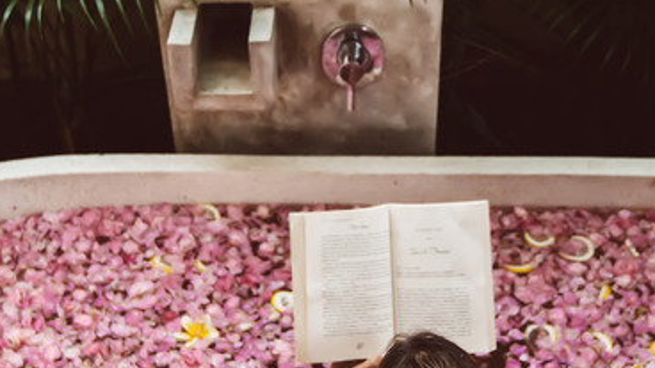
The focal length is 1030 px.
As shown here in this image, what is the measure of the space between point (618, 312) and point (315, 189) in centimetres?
72

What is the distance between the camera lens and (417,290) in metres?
1.95

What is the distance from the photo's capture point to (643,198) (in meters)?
2.32

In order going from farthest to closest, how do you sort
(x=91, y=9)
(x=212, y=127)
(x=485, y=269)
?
(x=91, y=9) → (x=212, y=127) → (x=485, y=269)

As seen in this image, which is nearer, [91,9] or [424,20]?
[424,20]

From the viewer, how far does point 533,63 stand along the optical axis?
2.70m

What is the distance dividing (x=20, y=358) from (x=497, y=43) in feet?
4.57

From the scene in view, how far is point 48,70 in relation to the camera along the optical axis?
8.86ft

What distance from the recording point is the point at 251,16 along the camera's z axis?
7.14 feet

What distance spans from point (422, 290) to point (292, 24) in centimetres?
63

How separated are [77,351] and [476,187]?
94 centimetres

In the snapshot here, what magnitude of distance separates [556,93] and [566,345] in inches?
41.8

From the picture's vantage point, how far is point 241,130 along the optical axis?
92.6 inches

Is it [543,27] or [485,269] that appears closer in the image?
[485,269]

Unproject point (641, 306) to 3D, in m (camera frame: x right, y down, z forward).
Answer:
(0.70, 0.27, 2.25)

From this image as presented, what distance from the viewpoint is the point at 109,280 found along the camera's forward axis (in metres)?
2.32

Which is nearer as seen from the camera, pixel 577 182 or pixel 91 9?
pixel 577 182

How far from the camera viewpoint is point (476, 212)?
2002mm

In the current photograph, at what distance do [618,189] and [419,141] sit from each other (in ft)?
1.52

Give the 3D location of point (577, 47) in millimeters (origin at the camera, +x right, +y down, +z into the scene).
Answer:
(699, -382, 2889)

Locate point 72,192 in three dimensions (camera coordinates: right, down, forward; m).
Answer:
(-0.58, 0.02, 2.37)

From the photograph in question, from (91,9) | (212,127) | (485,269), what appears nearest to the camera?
(485,269)

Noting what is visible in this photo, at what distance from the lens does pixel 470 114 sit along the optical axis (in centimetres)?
273
